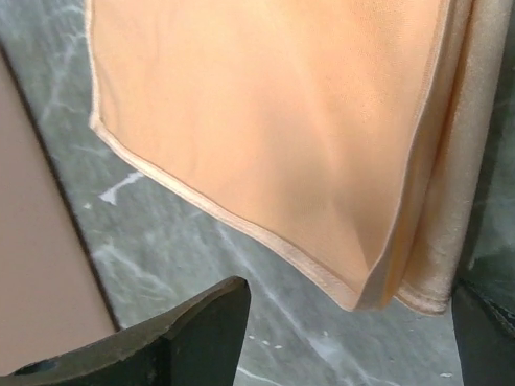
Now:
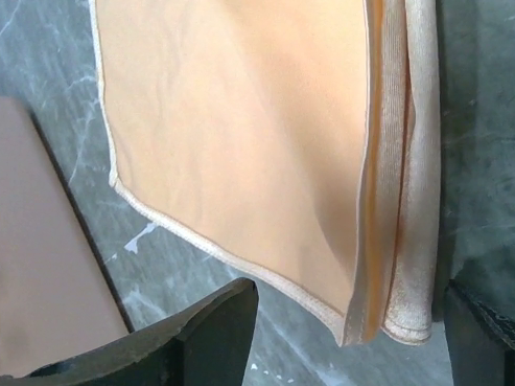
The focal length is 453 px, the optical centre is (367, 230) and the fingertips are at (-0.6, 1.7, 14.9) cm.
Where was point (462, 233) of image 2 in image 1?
[489, 205]
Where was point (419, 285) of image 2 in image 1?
[446, 253]
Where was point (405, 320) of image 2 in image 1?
[424, 289]
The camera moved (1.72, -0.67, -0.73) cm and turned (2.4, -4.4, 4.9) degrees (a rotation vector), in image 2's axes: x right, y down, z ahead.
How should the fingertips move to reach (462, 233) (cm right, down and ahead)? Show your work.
Match in image 1: (489, 205)
Lens distortion: small
Without the rotation = (489, 205) rotated by (-2.4, 4.4, -4.9) degrees = (525, 212)
Disparity in x = 525 − 462 = 63 px
Pixels from centre = 525 − 367 = 158 px
Depth = (focal length × move right − pixels from centre × move ahead) / disparity = (453 × 1.72 − 158 × (-0.73)) / 63 = (779.16 − (-115.34)) / 63 = 894.5 / 63 = 14.2 cm
Right of the camera = (x − centre x) × depth / focal length = (462 − 367) × 14.2 / 453 = 3.0 cm
Down from the camera = (y − centre y) × depth / focal length = (233 − 230) × 14.2 / 453 = 0.1 cm
From the fingertips = (right, down, depth) − fingertips = (3.0, 0.1, 14.2) − (-0.6, 1.7, 14.9) = (3.6, -1.6, -0.7) cm
Between the fingers? maybe
